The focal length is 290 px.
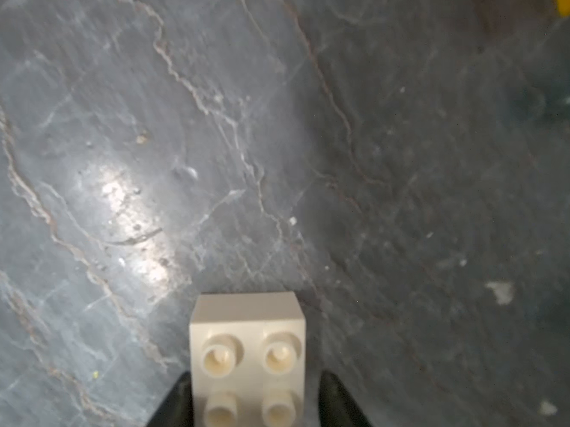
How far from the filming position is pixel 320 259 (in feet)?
0.314

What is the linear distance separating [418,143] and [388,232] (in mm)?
28

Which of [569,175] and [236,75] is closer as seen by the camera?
[236,75]

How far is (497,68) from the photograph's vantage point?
96mm

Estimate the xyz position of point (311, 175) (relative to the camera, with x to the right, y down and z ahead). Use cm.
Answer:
(0.8, -1.1, 9.2)

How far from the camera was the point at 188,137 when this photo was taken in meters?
0.085

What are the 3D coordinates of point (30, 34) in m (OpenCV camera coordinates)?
(-0.071, -0.046, 0.075)

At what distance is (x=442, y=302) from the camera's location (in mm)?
105

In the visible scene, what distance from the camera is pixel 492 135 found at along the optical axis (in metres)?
0.099

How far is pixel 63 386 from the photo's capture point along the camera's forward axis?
0.291 ft

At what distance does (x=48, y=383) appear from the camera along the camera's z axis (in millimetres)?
88

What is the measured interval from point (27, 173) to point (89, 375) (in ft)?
0.208

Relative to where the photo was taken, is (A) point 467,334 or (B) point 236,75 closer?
(B) point 236,75

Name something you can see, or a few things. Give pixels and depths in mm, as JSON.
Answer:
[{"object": "white oblong brick", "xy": [247, 354], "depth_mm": 75}]

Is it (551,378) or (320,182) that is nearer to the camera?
(320,182)

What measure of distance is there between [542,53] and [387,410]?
122 mm

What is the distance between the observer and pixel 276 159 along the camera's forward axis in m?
0.089
